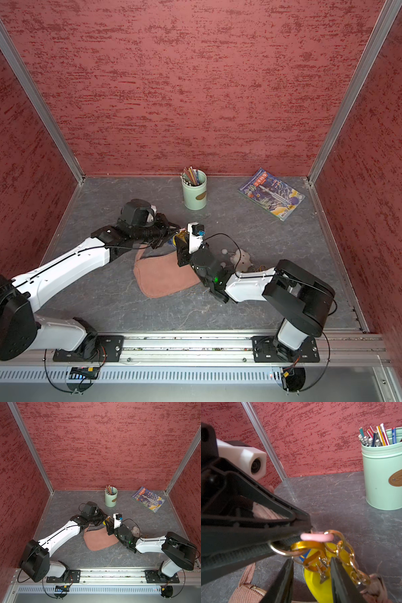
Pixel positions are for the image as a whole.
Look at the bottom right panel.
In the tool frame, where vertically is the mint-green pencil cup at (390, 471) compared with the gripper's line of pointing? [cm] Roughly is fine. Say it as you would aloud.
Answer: Up by three centimetres.
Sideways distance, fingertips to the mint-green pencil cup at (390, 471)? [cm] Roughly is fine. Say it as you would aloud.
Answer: Right by sixteen centimetres.
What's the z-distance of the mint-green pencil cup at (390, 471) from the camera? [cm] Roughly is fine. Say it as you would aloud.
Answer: Twenty-four centimetres.
